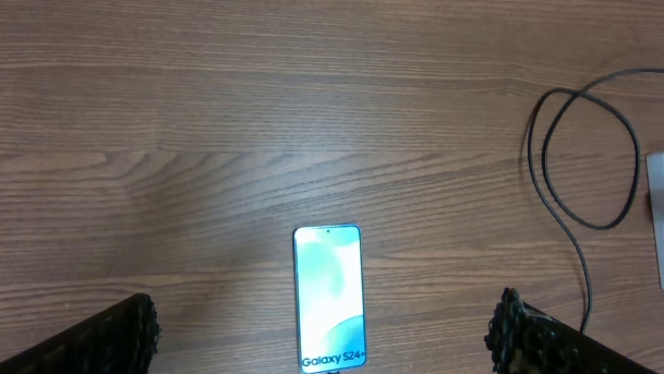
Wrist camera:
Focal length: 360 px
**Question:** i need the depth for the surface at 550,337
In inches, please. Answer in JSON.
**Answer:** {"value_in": 3.0}

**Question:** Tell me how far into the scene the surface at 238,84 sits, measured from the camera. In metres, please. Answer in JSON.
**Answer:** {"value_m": 0.388}

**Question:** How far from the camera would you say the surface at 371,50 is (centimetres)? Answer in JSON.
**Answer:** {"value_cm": 43.2}

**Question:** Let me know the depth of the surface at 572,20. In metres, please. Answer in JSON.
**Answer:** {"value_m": 0.519}

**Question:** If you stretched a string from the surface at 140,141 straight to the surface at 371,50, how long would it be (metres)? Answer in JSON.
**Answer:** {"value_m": 0.281}

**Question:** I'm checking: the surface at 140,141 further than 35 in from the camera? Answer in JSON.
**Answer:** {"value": false}

